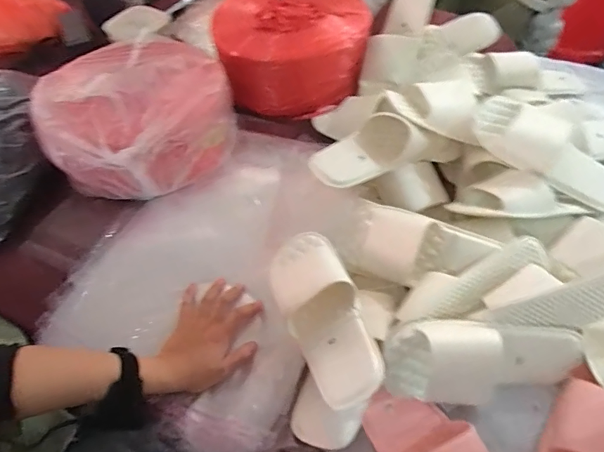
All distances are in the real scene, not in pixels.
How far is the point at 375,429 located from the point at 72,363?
336 millimetres

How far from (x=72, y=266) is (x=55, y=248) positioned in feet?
0.156

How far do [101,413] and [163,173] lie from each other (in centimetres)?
32.9

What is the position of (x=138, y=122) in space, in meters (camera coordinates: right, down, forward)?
(-0.215, -0.137, 0.576)

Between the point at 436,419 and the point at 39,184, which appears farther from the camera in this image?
the point at 39,184

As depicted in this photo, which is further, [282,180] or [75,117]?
[282,180]

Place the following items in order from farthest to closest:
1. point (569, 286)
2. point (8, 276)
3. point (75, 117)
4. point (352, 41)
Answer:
point (352, 41)
point (8, 276)
point (75, 117)
point (569, 286)

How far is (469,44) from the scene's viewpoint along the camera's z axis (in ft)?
2.614

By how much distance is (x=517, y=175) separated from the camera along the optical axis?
24.12 inches

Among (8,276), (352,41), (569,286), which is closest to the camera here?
(569,286)

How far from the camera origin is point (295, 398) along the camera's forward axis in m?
0.516

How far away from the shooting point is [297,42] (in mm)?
722

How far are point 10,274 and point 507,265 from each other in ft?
2.197

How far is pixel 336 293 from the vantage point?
0.511 meters

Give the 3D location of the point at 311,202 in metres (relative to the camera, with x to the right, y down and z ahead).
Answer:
(0.014, -0.035, 0.648)

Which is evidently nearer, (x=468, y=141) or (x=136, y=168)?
(x=136, y=168)

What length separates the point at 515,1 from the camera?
102.7 cm

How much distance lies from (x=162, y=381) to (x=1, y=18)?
841mm

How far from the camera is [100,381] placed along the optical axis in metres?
0.456

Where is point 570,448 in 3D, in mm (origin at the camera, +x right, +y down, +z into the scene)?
(273, 227, 444)

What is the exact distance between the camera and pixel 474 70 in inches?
30.54

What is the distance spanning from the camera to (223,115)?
65.1cm

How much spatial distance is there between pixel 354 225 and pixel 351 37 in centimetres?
33.6
